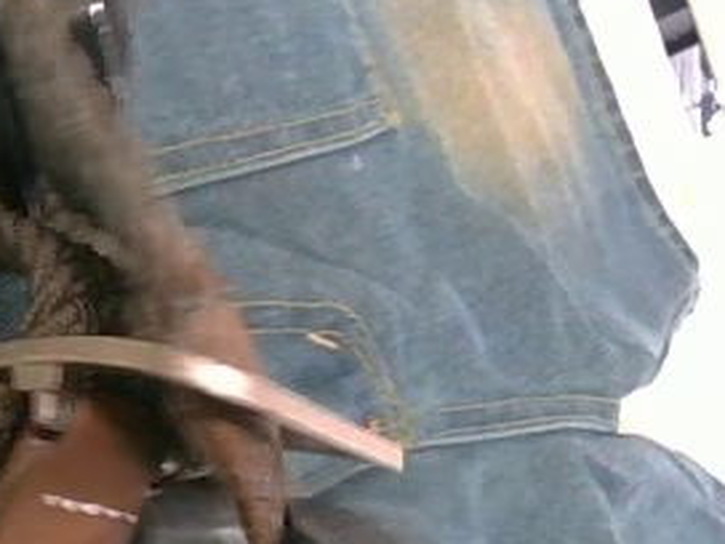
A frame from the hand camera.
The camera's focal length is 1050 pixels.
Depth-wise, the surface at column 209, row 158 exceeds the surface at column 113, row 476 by 5 inches.
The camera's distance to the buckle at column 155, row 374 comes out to 4 inches.
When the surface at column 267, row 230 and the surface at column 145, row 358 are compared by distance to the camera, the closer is the surface at column 145, row 358.
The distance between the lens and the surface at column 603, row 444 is 14 inches.
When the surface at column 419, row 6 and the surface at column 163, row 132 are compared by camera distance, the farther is the surface at column 419, row 6.
